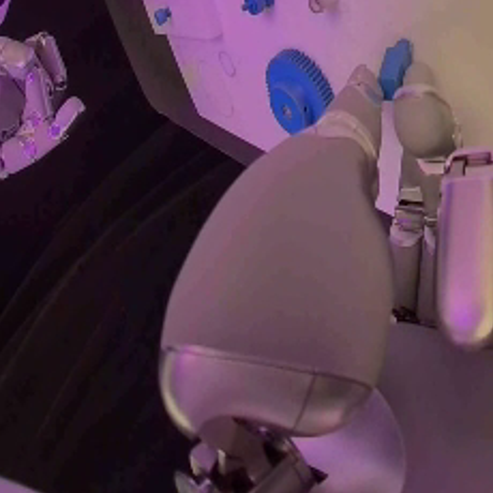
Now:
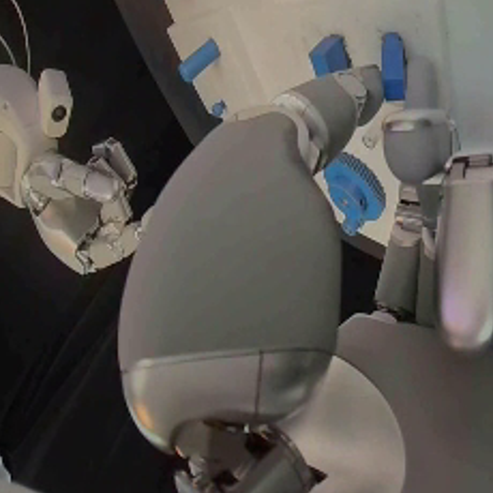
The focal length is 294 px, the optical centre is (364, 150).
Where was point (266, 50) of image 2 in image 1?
out of view
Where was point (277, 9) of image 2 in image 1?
out of view
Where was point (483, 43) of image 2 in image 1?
out of view
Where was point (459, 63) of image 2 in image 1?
out of view
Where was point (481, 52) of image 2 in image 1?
out of view
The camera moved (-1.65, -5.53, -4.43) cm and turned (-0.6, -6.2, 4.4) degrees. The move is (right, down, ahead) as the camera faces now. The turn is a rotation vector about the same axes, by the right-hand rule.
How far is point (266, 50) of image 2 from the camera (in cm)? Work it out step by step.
Match in image 1: out of view, so can't triangulate
Estimated depth ~ 21.0 cm
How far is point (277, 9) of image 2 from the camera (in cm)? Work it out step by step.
Match in image 1: out of view, so can't triangulate
Estimated depth ~ 17.8 cm
